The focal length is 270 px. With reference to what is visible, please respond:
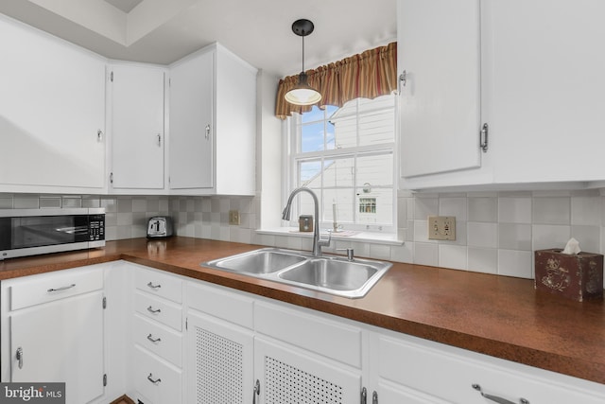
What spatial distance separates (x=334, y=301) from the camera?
898mm

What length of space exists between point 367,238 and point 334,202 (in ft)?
1.57

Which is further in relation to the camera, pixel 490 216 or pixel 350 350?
pixel 490 216

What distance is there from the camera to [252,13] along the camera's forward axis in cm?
142

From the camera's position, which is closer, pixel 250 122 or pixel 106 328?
pixel 106 328

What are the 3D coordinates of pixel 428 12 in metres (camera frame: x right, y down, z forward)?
(0.46, -0.69, 0.99)

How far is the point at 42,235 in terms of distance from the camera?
5.00 feet

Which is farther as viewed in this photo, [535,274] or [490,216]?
[490,216]

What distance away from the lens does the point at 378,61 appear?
1598mm

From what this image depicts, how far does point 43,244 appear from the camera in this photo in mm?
1523

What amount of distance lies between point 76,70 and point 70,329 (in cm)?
152

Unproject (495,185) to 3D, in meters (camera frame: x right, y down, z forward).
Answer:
(0.68, -0.06, 0.95)

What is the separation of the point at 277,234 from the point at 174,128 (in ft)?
3.46

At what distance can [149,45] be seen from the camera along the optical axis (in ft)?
5.64

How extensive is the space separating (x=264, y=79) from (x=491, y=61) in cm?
156

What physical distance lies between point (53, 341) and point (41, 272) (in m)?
0.35

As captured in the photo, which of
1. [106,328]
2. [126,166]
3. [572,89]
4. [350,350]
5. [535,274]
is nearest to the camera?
[572,89]

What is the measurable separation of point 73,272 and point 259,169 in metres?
1.22

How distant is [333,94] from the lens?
5.87ft

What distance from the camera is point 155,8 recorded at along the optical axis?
1.54m

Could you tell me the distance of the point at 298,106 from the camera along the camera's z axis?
6.39 ft

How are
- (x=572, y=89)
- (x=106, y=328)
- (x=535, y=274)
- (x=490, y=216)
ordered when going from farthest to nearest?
1. (x=106, y=328)
2. (x=490, y=216)
3. (x=535, y=274)
4. (x=572, y=89)

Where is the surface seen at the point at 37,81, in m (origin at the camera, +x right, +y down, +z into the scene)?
(-1.49, -0.68, 1.53)
